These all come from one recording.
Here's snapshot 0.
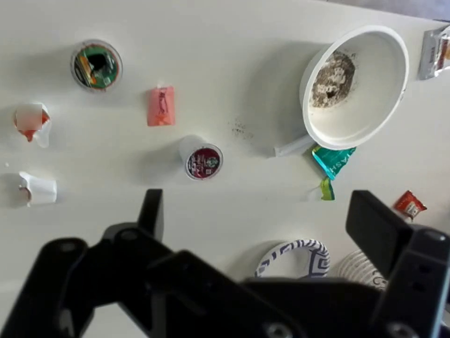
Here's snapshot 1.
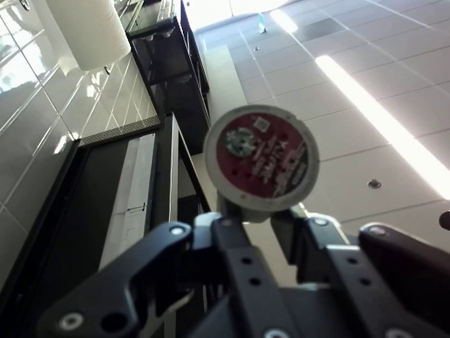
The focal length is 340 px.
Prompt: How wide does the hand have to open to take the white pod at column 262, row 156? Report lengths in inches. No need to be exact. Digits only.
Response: 2

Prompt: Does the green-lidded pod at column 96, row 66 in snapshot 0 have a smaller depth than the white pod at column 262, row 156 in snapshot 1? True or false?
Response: False

